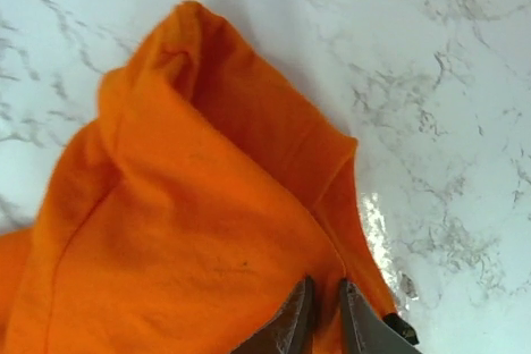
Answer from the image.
<question>On which side of the marble at 516,101, right or left as the camera sees it, should a brace go so it doesn't tip when the gripper pulls it sideways?</question>
<answer>left</answer>
<question>Suppose two copies of the marble at 516,101 slid sideways at the same speed in opposite directions. Which way, left or right, is the one that exits the photo last going?</question>
<answer>left</answer>
